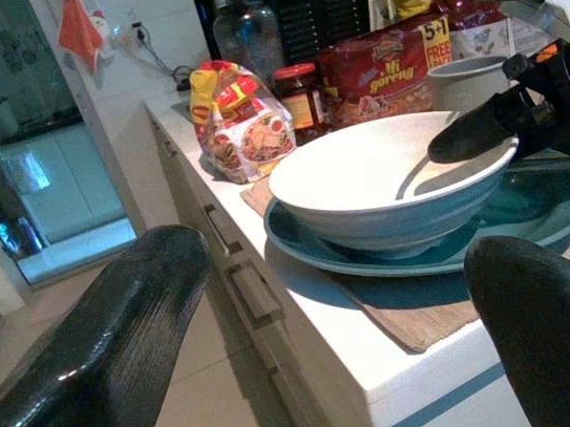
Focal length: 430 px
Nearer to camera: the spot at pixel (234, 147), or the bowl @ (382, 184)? bowl @ (382, 184)
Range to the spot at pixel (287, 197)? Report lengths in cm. 27.6
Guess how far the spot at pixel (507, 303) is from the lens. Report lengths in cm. 8.3
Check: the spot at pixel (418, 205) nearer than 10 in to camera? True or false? true
